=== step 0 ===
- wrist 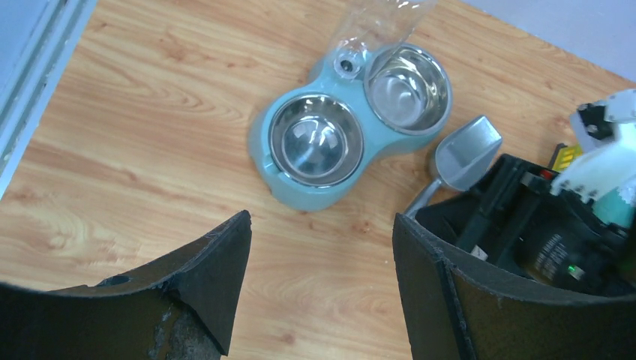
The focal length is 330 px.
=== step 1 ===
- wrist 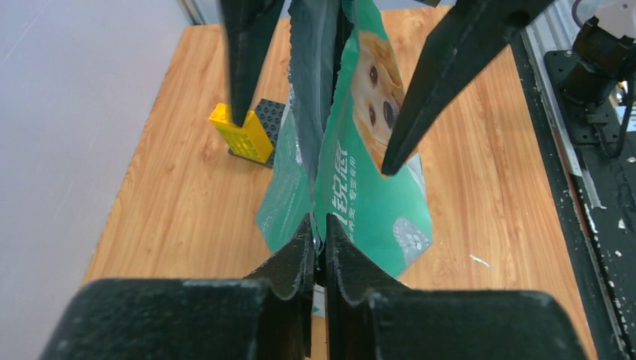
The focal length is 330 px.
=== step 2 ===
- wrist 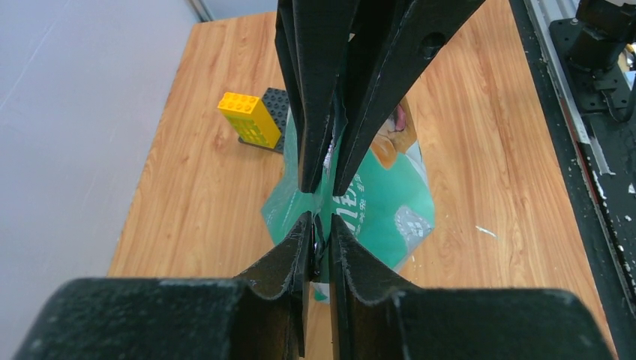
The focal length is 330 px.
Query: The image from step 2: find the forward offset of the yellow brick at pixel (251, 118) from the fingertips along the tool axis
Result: 12.0 inches forward.
